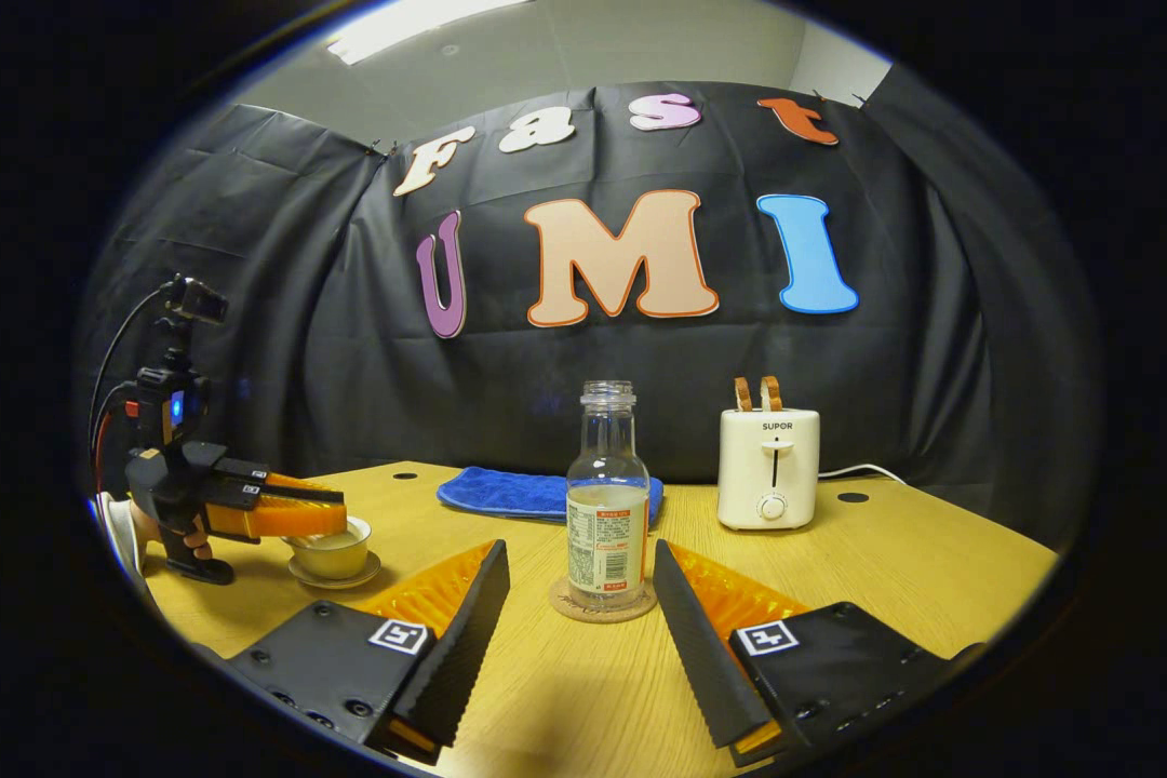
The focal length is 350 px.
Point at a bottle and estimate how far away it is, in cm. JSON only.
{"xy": [605, 479], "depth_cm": 22.3}
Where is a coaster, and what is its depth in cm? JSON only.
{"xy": [601, 617], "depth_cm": 21.2}
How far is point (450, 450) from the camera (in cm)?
78.1
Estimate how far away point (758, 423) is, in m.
0.358
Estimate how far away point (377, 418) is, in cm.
85.0
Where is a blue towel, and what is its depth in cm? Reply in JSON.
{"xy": [490, 493], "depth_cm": 50.8}
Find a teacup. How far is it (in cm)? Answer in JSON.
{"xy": [332, 554], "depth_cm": 19.7}
